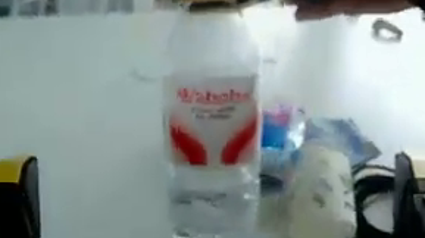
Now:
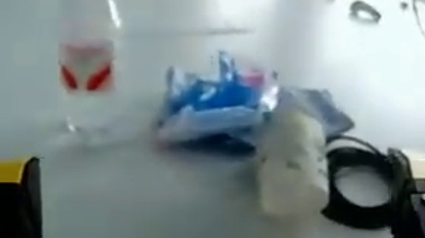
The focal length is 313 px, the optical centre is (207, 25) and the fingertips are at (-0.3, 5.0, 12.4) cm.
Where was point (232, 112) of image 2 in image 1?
[260, 151]
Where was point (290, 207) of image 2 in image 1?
out of view
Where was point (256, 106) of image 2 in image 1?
[283, 145]
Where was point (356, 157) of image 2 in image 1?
[382, 184]
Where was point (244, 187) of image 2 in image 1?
[274, 224]
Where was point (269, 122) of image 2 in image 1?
[296, 160]
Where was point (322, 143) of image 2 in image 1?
[348, 176]
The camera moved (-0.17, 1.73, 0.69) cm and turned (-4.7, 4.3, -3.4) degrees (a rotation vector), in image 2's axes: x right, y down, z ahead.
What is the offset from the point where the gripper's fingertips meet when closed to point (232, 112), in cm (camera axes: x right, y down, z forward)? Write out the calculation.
Same point in image 1: (260, 151)
Lens distortion: too large to triangulate
Depth by eye ~ 24.8 cm
Right of the camera ~ 2.1 cm
Down from the camera ~ 7.0 cm
Offset = (right, down, depth) - fingertips = (2.1, 7.0, 24.8) - (-0.3, 5.0, 12.4) = (2.4, 2.0, 12.4) cm
Between the fingers? no
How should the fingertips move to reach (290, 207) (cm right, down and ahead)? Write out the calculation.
Same point in image 1: out of view, so can't triangulate
Depth by eye ~ 19.9 cm
Right of the camera ~ 6.2 cm
Down from the camera ~ 13.6 cm
Offset = (right, down, depth) - fingertips = (6.2, 13.6, 19.9) - (-0.3, 5.0, 12.4) = (6.5, 8.6, 7.5) cm
Between the fingers? no
